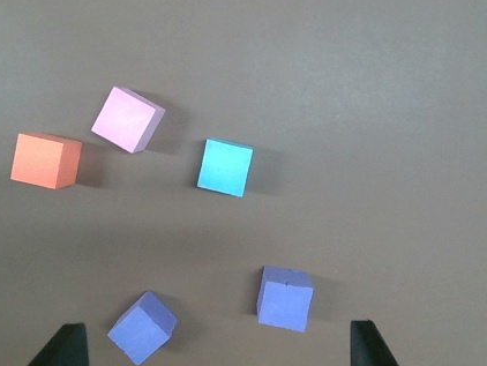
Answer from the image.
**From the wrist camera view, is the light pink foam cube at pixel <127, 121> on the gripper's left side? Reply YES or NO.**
YES

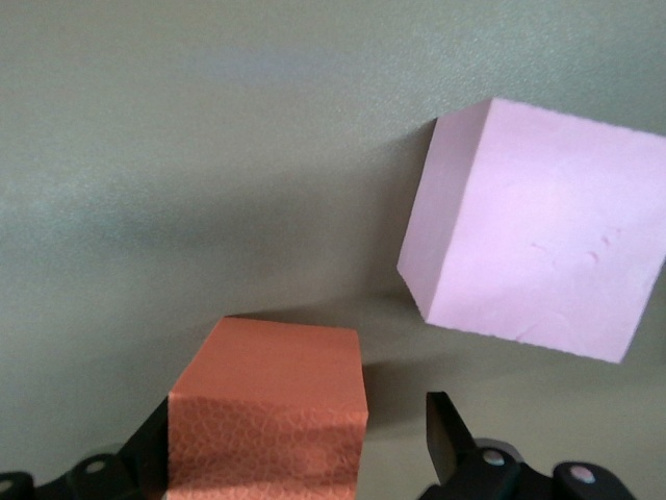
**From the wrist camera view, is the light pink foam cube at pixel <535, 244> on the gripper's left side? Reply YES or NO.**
NO

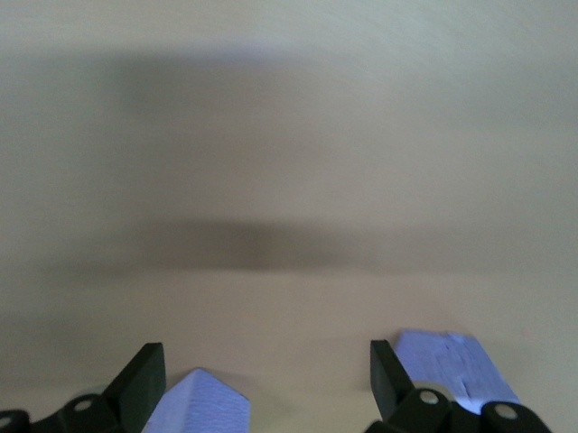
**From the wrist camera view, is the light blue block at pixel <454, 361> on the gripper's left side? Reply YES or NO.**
NO

